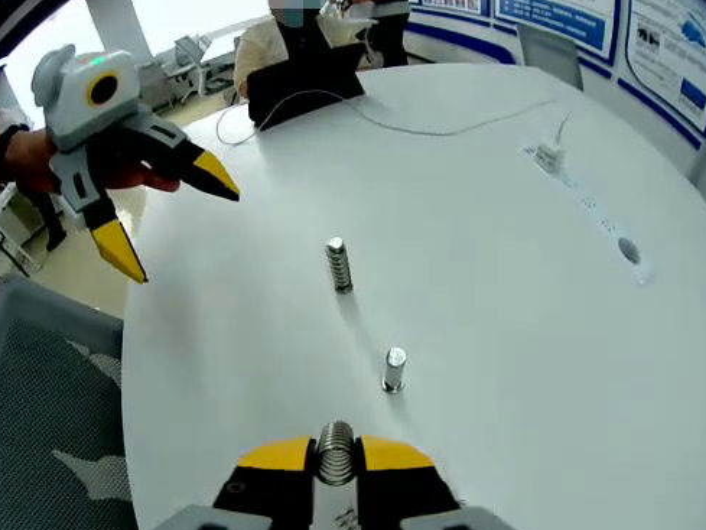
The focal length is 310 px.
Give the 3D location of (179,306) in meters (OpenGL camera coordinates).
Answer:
(-0.177, -0.040, -0.274)

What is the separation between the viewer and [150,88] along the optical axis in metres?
2.979

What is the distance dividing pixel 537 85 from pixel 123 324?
102.0 cm

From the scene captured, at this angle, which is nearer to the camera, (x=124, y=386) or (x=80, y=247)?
(x=124, y=386)

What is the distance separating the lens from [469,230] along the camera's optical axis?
0.982 ft

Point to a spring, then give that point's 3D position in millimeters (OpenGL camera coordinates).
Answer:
(331, 445), at (-8, -70, -103)

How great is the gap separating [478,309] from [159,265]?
13.85 inches

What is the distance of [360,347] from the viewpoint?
23.3 centimetres

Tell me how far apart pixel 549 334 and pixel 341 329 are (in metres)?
0.183

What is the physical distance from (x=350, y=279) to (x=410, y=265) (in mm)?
60

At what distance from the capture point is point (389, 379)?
187 mm

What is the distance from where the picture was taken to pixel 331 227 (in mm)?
318

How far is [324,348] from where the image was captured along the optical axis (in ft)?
0.769

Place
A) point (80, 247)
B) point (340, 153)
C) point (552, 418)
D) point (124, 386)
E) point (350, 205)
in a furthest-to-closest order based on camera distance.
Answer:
point (80, 247) > point (340, 153) > point (350, 205) > point (124, 386) > point (552, 418)

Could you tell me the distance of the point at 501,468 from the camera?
16.1 centimetres

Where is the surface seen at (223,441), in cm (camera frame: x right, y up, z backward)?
(-10.0, -13.4, -19.0)

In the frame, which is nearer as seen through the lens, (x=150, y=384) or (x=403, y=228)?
(x=150, y=384)

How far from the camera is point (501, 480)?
156 mm
